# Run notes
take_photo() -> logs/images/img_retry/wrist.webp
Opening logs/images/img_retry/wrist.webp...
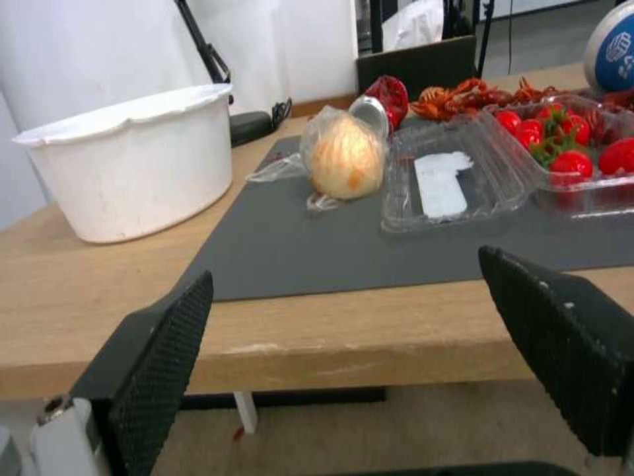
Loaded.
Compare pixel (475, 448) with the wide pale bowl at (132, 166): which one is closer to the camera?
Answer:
the wide pale bowl at (132, 166)
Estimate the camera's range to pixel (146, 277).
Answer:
272 mm
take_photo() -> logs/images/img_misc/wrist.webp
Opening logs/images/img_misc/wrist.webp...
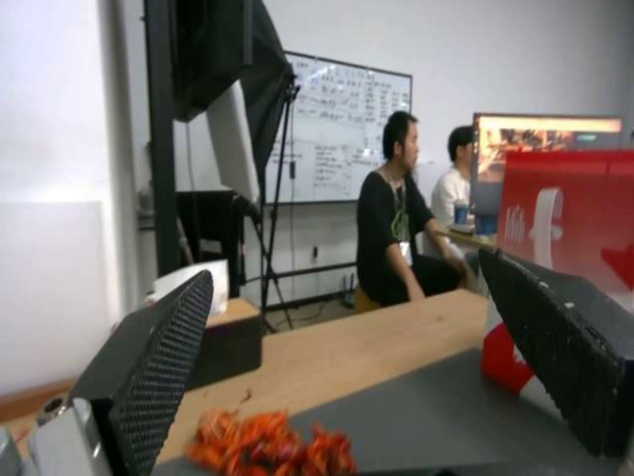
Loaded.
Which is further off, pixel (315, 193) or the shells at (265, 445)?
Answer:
pixel (315, 193)
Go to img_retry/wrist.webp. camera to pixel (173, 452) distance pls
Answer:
1078 mm
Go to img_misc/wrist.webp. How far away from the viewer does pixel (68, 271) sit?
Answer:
468 mm
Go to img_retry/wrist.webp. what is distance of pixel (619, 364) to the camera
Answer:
65 mm
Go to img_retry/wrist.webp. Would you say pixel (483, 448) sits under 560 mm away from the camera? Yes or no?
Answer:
no
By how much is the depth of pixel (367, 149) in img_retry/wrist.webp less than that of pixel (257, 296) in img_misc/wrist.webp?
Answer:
2375 mm
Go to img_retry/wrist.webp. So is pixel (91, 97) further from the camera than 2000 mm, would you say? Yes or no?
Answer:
no
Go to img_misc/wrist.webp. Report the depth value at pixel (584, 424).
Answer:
75 mm
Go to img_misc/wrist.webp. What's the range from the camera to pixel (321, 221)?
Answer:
2927 mm
